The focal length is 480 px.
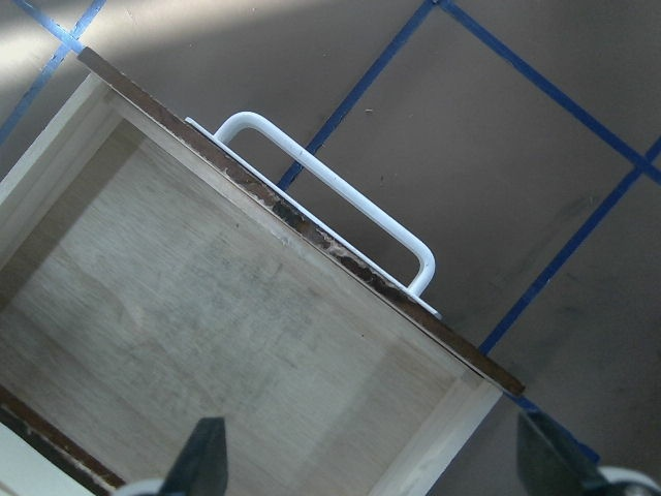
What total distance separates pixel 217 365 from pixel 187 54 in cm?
28.5

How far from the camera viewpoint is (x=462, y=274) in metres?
0.440

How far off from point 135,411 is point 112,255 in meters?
0.107

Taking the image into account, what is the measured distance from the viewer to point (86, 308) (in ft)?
1.071

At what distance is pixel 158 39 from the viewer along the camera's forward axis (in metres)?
0.437

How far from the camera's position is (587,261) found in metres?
0.434

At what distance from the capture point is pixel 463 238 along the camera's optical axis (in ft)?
1.436

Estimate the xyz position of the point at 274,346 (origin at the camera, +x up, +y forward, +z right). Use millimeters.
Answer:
(-67, 330, -40)

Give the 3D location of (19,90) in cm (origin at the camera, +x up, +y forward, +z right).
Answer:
(14.9, 44.6, -29.2)

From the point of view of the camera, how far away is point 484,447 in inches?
17.72

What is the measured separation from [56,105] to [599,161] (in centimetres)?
49.9

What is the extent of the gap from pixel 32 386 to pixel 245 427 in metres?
0.147

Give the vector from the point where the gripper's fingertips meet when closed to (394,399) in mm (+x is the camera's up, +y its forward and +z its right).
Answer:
(-45, 168, 30)

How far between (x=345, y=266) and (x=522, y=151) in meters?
0.249

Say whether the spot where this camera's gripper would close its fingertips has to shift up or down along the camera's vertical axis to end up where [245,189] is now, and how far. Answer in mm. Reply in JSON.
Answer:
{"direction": "up", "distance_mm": 92}

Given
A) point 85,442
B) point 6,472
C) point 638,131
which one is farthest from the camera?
point 638,131

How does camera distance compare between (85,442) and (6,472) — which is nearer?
(6,472)

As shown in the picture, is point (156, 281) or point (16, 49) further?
point (16, 49)

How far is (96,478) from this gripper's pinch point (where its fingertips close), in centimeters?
17.2

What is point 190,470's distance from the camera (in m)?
0.115

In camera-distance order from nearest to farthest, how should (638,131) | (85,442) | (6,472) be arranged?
(6,472) → (85,442) → (638,131)

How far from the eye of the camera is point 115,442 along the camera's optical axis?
1.063 feet

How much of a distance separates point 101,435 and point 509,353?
0.342 metres

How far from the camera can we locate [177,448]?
0.325m

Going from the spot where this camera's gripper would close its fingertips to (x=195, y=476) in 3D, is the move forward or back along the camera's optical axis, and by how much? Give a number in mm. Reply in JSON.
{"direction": "back", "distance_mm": 46}

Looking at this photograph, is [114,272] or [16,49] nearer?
[114,272]

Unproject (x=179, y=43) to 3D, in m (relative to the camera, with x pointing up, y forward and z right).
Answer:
(0.188, 0.437, -0.139)
